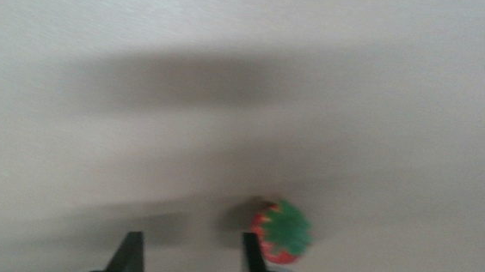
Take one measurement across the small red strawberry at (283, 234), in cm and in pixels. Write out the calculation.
Actual size ≈ 3.0 cm
Edge pixels: (264, 209), (299, 256)
Apparent size = √((299 - 264)² + (256 - 209)²) = 59 px
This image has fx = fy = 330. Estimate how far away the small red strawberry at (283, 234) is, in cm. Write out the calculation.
Depth = focal length · actual size / apparent size = 330 · 3.0 / 59 = 16.8 cm
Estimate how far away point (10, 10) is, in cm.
15.6
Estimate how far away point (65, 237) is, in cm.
18.8
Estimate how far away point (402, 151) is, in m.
0.188
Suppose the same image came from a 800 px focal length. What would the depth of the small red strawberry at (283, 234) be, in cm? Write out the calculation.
Depth = focal length · actual size / apparent size = 800 · 3.0 / 59 = 40.7 cm
